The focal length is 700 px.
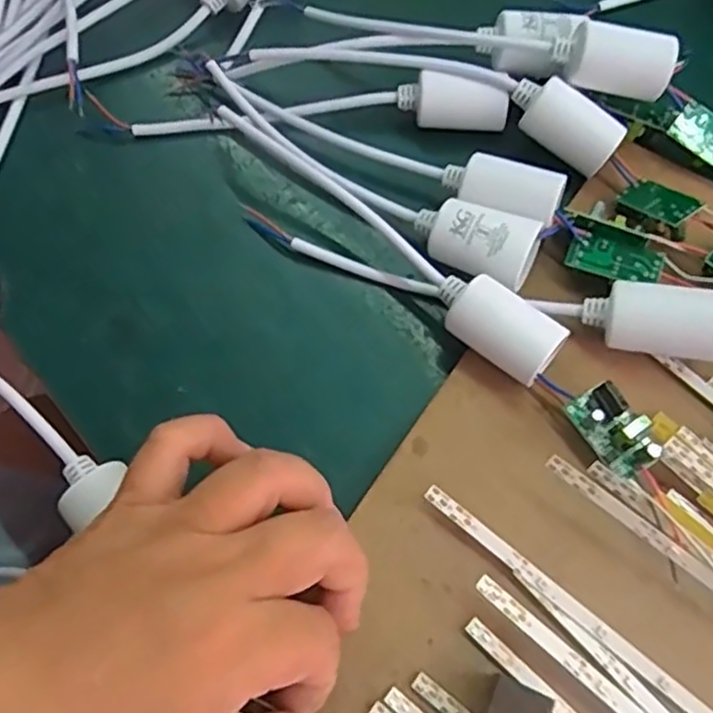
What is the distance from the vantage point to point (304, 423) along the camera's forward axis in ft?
0.95

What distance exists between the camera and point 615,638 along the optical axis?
0.24 meters

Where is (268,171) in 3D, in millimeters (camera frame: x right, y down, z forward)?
(-43, -90, 339)

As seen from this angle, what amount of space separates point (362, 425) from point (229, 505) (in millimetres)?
81

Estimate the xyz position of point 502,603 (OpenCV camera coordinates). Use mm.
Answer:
(50, 85, 240)

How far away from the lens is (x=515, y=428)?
280mm

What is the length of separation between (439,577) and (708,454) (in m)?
0.12

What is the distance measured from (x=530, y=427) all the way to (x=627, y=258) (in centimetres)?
8.5

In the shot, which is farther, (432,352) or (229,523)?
(432,352)

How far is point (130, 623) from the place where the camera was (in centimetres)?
19.4

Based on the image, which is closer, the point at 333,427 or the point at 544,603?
the point at 544,603

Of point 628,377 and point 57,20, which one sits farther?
point 57,20

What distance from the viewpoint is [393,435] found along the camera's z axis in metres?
0.29

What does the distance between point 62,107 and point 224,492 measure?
0.24 m

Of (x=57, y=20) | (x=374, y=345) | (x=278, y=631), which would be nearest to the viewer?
(x=278, y=631)

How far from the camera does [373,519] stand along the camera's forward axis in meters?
0.27

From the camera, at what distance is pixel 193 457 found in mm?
239

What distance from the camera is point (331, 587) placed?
0.23m

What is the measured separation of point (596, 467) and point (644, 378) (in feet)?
0.17

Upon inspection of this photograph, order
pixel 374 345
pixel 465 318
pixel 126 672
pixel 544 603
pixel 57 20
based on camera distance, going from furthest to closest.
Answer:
pixel 57 20 → pixel 374 345 → pixel 465 318 → pixel 544 603 → pixel 126 672

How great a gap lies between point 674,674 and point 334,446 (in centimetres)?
14.7

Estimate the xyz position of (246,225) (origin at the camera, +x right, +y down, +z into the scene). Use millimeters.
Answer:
(-51, -61, 324)

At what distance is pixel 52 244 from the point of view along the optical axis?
32.6cm
